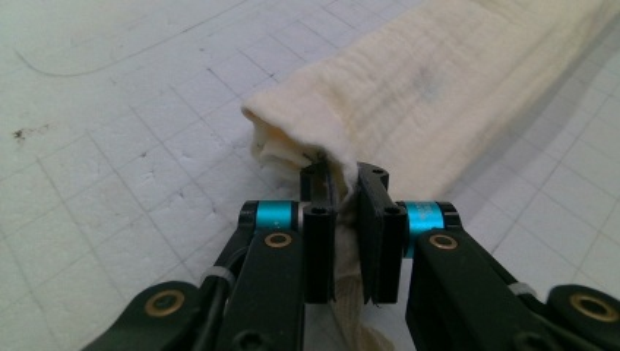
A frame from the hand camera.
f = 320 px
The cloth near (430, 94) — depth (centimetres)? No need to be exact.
14
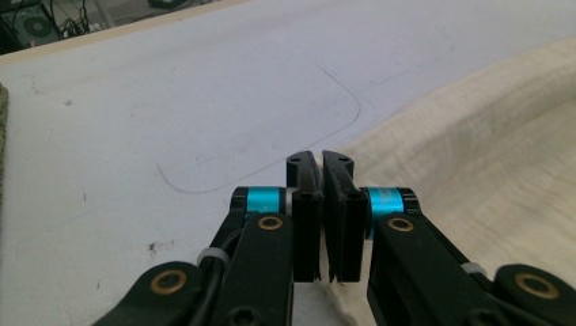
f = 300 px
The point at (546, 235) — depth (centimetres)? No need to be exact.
14
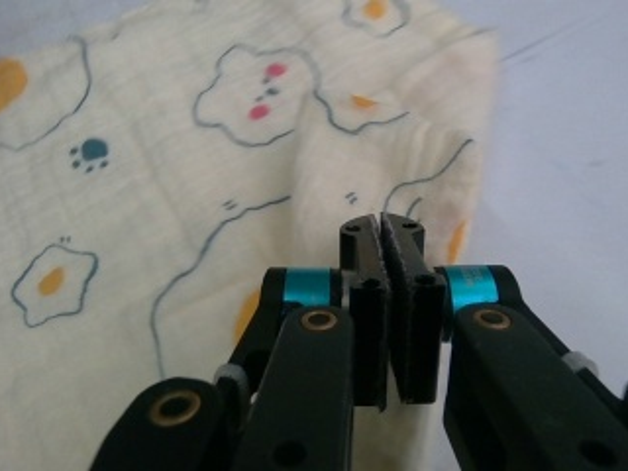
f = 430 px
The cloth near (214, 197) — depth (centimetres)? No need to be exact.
16
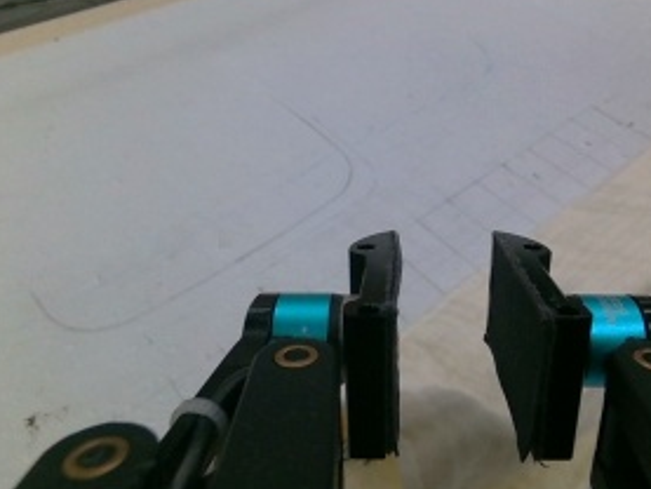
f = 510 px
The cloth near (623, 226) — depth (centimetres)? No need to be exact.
20
